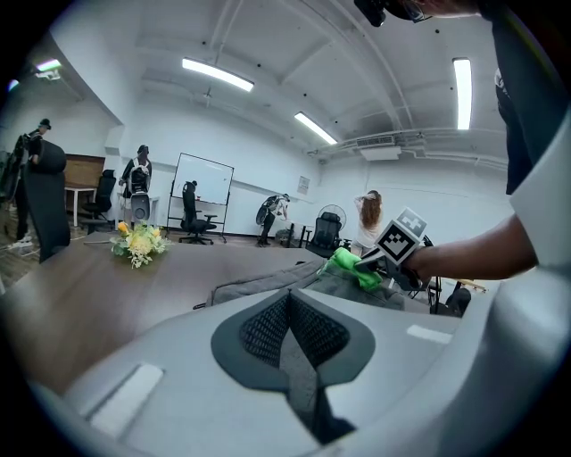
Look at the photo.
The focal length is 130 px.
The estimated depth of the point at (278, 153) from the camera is 3.55 m.
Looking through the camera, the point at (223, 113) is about 2.48 m away.
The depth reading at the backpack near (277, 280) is 0.34 m.
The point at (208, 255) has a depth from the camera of 0.49 m.
